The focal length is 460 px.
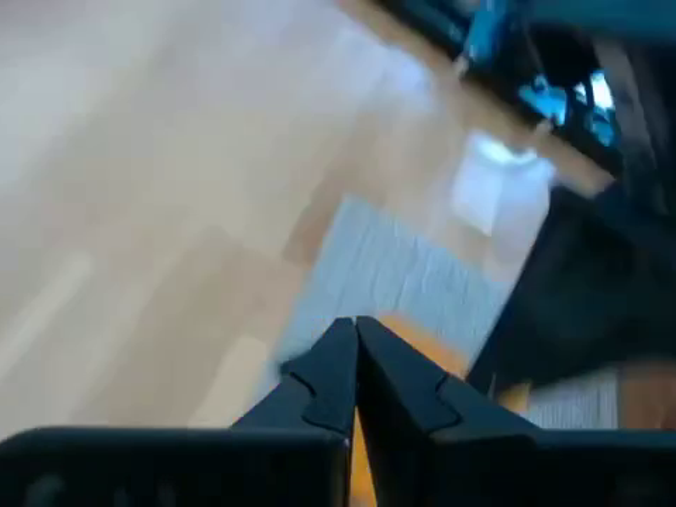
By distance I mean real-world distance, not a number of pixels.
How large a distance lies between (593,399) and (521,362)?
236 mm

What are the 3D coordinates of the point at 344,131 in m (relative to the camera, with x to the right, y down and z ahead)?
(0.004, -0.094, 0.353)

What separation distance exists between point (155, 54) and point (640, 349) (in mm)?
321

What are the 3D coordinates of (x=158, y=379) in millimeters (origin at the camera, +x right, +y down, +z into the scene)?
(-88, 62, 217)

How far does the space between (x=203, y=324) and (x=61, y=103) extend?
6.23 inches

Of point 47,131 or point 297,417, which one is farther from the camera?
point 47,131

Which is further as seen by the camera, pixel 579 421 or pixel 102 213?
pixel 579 421

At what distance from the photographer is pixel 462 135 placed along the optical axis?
41.7 centimetres

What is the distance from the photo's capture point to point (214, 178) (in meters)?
0.283

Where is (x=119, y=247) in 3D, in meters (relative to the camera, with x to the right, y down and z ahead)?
(-0.118, -0.003, 0.238)

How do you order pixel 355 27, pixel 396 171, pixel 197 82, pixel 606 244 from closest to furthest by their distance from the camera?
pixel 606 244 → pixel 197 82 → pixel 396 171 → pixel 355 27

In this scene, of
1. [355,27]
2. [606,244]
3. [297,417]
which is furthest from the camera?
[355,27]

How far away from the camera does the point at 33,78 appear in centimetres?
26.0

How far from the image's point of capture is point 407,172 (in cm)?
36.3

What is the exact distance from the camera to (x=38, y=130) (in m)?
0.247

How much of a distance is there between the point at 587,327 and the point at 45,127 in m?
0.282

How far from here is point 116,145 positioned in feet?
0.865

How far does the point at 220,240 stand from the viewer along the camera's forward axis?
26.6cm

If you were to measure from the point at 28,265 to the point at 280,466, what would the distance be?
23.3 centimetres

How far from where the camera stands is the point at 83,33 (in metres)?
0.290

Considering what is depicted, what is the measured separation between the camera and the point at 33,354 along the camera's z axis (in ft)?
0.653

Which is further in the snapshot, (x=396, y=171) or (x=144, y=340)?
(x=396, y=171)

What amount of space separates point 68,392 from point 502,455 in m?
0.212
